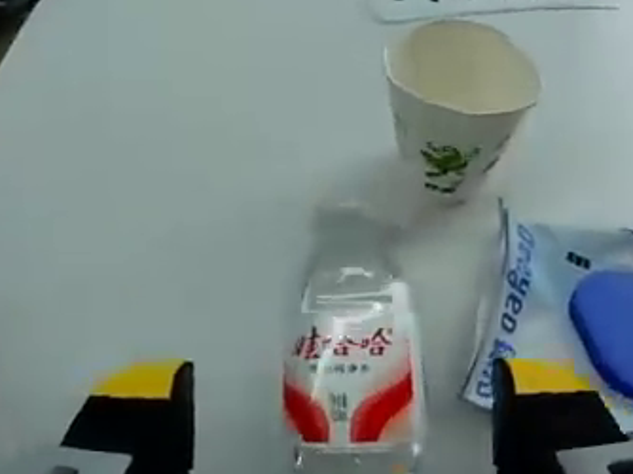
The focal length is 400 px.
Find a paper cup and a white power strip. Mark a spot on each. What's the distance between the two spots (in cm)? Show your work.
Paper cup: pixel (465, 86), depth ~ 20.1 cm
White power strip: pixel (397, 6), depth ~ 32.9 cm
Difference across the image ~ 10.8 cm
Depth difference = 32.9 - 20.1 = 12.8 cm
Straight-line distance = sqrt(difference across the image**2 + depth difference**2) = sqrt(10.8**2 + 12.8**2) = 16.7 cm
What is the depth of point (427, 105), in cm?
15.4
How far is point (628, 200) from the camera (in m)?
0.212
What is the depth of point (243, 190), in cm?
23.0
